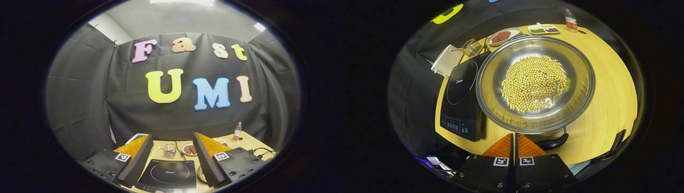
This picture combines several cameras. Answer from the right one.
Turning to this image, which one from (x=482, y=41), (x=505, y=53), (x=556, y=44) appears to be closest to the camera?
(x=556, y=44)

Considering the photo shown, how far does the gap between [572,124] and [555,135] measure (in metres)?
0.049

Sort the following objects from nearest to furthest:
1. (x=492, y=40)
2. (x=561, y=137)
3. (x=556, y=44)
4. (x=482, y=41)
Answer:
(x=561, y=137) → (x=556, y=44) → (x=492, y=40) → (x=482, y=41)

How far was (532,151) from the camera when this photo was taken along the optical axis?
0.081 m

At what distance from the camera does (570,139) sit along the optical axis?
14.3 centimetres

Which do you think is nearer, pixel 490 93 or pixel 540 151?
pixel 540 151

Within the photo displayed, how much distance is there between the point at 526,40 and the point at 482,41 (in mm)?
468

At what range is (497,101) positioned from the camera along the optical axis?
0.203 m

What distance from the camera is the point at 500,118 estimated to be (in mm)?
166

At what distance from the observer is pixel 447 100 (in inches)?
10.88

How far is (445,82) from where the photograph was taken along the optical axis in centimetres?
45.0

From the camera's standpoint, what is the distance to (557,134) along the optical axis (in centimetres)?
16.0

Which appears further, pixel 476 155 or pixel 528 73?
pixel 528 73

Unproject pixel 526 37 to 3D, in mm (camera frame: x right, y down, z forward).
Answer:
(38, -203, 186)

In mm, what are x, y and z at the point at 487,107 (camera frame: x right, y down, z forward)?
(-57, 24, 179)

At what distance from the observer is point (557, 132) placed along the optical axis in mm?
160

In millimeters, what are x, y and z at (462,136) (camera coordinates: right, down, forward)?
(-151, 127, 197)

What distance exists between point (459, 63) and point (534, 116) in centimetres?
58.7

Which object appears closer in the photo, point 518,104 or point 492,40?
point 518,104

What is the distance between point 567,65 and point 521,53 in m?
0.140

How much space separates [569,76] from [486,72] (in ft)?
0.704

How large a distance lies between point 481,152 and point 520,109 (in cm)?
21.1

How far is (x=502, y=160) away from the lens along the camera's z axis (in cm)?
6.0
